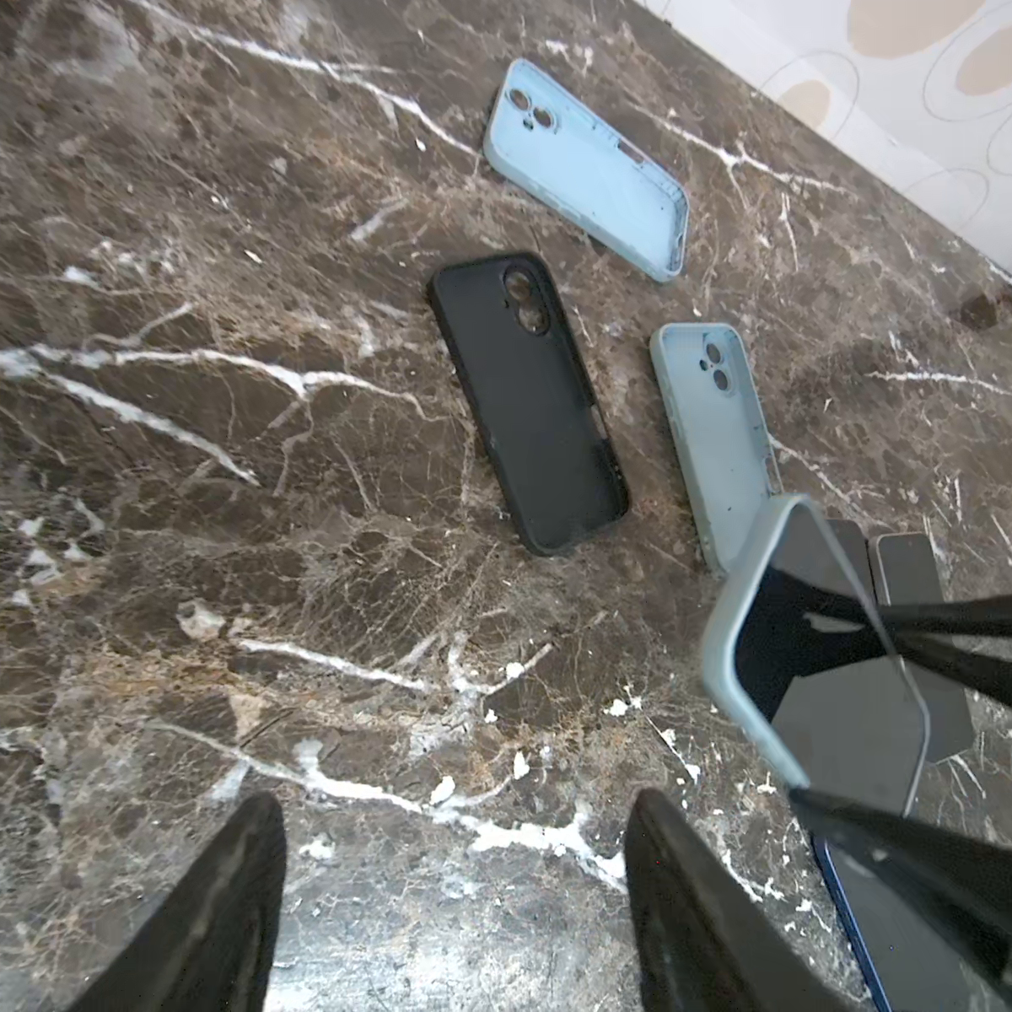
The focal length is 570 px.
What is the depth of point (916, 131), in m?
0.55
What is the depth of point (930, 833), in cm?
16.7
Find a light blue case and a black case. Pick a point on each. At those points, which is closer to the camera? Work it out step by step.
Light blue case: pixel (552, 145), depth ≈ 35.2 cm
Black case: pixel (524, 377), depth ≈ 30.3 cm
Depths: 30.3 < 35.2
Answer: black case
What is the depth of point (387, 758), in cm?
23.3
